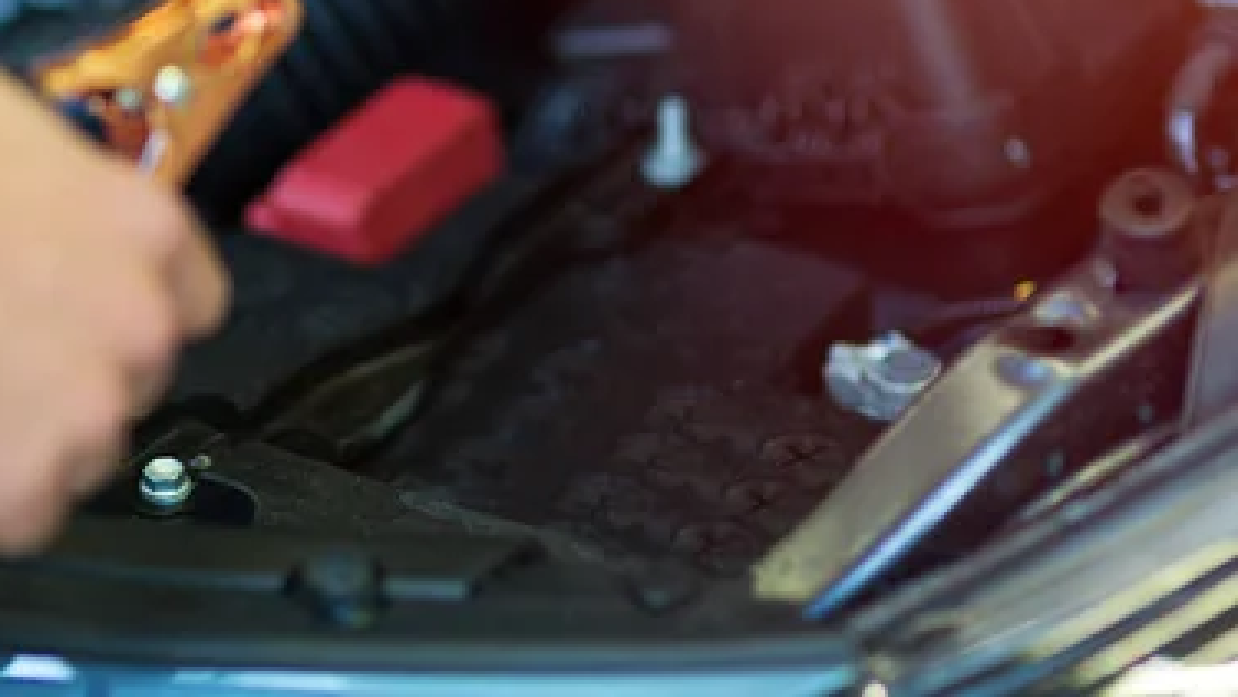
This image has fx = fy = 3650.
Query: Give me the width of the plastic engine component near (384, 173), please. A rough figure will do.
Result: Approx. 46mm
Query: How much does the plastic engine component near (384, 173) measure along its longest side? A rough figure will do.
Result: Approx. 86mm
Query: Give me the range from the camera to the plastic engine component near (384, 173). A rough figure will do.
Result: Approx. 1169mm
